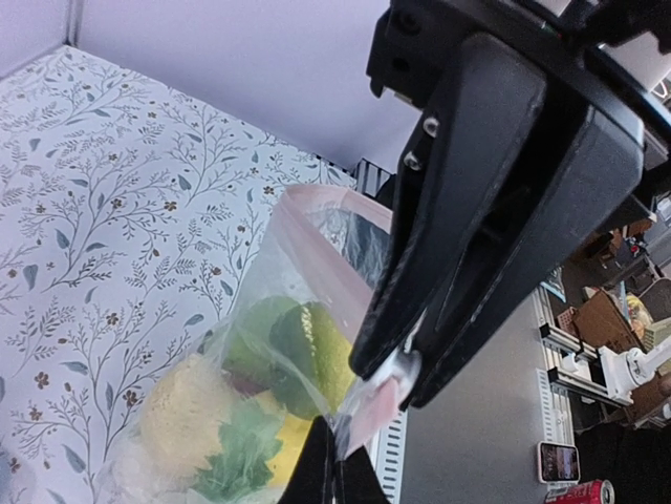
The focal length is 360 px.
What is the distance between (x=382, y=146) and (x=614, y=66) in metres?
0.65

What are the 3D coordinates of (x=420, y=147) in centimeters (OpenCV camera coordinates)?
(2.7, -3.0, 10.3)

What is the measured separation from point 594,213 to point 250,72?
679 millimetres

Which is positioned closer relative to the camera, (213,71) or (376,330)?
(376,330)

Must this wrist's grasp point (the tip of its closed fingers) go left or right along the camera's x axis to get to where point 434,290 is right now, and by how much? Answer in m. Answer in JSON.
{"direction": "right", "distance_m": 0.021}

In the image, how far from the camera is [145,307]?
358 millimetres

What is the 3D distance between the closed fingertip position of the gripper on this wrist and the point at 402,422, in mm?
382

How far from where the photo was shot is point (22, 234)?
0.32 m

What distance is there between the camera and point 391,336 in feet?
0.24

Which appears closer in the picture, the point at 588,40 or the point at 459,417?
the point at 588,40

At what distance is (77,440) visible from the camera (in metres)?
0.24

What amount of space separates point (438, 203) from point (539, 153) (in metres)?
0.04

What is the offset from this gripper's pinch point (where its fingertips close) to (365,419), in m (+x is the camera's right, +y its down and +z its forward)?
(0.007, -0.013, -0.020)

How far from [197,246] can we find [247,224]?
3.40 inches

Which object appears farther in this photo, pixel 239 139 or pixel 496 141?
pixel 239 139

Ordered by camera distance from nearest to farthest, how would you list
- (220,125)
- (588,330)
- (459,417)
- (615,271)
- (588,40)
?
(588,40)
(459,417)
(220,125)
(588,330)
(615,271)

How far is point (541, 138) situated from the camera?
7.8 cm

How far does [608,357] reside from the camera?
72.4 centimetres

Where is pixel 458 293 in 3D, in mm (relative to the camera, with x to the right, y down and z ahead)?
(31, 11, 84)

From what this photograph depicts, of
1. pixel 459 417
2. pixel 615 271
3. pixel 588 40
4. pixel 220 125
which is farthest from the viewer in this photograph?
pixel 615 271

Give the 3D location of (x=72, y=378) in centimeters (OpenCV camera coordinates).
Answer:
(-25.7, 13.0, 27.4)

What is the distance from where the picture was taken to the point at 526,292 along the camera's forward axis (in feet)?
0.22

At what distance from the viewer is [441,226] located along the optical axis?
0.224 ft

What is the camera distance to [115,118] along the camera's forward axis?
49.0 centimetres

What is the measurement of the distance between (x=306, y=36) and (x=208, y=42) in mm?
194

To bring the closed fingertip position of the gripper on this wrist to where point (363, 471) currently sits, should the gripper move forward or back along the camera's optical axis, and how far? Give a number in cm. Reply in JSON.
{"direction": "back", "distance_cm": 2.9}

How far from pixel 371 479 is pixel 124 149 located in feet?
1.81
